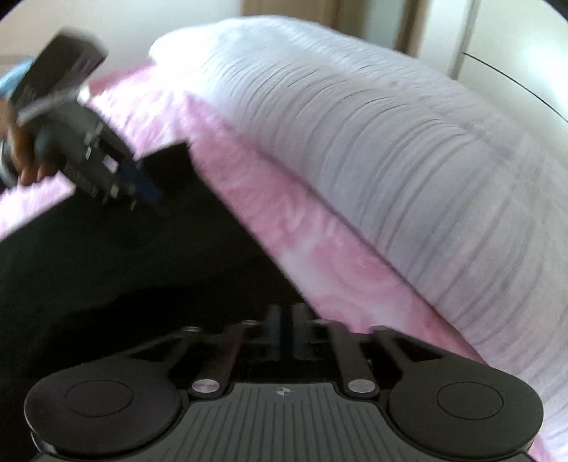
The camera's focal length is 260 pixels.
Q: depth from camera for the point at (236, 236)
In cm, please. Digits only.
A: 20.2
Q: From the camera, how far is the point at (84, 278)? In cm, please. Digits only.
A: 15.1
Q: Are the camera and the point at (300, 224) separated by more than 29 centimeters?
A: no
